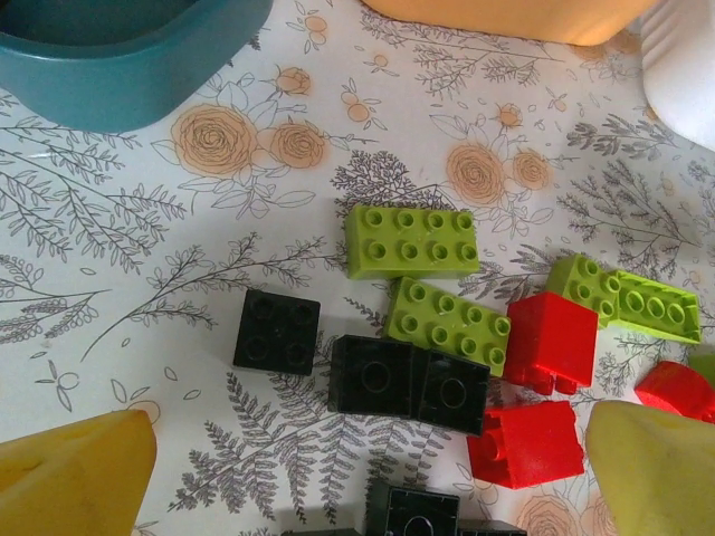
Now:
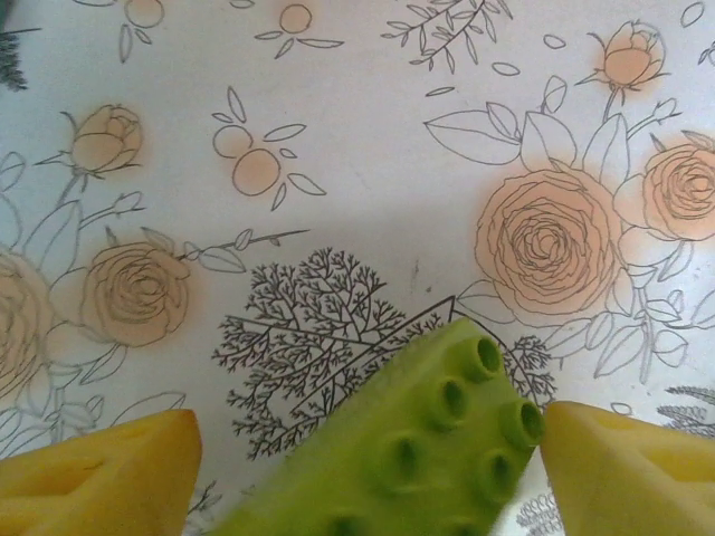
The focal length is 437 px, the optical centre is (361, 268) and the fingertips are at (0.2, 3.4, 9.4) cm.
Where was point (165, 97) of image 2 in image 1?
[322, 72]
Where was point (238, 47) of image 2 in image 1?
[356, 63]
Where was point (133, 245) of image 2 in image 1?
[300, 125]
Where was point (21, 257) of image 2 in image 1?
[246, 116]
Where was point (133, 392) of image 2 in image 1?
[290, 187]
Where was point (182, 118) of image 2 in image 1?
[328, 83]
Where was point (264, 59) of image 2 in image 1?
[366, 71]
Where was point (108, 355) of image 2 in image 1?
[281, 168]
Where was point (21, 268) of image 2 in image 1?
[245, 120]
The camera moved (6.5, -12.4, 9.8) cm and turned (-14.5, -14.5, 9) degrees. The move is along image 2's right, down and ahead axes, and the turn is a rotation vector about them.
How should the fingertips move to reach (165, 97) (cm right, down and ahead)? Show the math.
In image 1: (322, 72)
Lens distortion: small
Without the rotation = (322, 72) rotated by (14.5, 14.5, -9) degrees = (391, -80)
Parallax in x = 391 - 165 = 226 px
Pixels from centre = 391 - 361 = 30 px
Depth = (focal length * move right - pixels from centre * move ahead) / parallax = (437 * 6.5 - 30 * 9.8) / 226 = (2840.5 - 294) / 226 = 2546.5 / 226 = 11.3 cm
Right of the camera = (x - centre x) * depth / focal length = (165 - 361) * 11.3 / 437 = -5.1 cm
Down from the camera = (y - centre y) * depth / focal length = (97 - 268) * 11.3 / 437 = -4.4 cm
Offset = (right, down, depth) - fingertips = (-5.1, -4.4, 11.3) - (0.2, 3.4, 9.4) = (-5.3, -7.8, 1.9) cm
Is that point where the fingertips would close? no
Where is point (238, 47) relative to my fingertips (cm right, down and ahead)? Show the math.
In image 1: (356, 63)
Lens distortion: small
Without the rotation = (356, 63) rotated by (14.5, 14.5, -9) degrees = (429, -106)
Parallax in x = 429 - 238 = 191 px
Pixels from centre = 429 - 361 = 68 px
Depth = (focal length * move right - pixels from centre * move ahead) / parallax = (437 * 6.5 - 68 * 9.8) / 191 = (2840.5 - 666.4) / 191 = 2174.1 / 191 = 11.4 cm
Right of the camera = (x - centre x) * depth / focal length = (238 - 361) * 11.4 / 437 = -3.2 cm
Down from the camera = (y - centre y) * depth / focal length = (47 - 268) * 11.4 / 437 = -5.8 cm
Offset = (right, down, depth) - fingertips = (-3.2, -5.8, 11.4) - (0.2, 3.4, 9.4) = (-3.4, -9.2, 2.0) cm
Is that point where the fingertips would close? no
